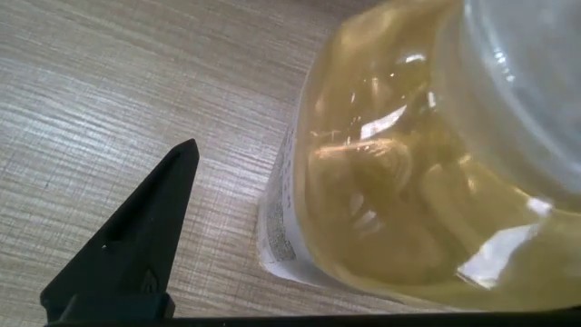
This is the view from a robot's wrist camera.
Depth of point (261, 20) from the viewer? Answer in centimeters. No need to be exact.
21 centimeters
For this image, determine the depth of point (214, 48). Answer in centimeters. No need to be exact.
20 centimeters
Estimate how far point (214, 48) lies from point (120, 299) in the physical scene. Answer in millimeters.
174 millimeters
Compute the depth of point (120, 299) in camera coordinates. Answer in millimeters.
62 millimeters
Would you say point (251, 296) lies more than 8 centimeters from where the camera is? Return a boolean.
True
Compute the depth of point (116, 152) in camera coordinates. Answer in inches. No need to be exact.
7 inches
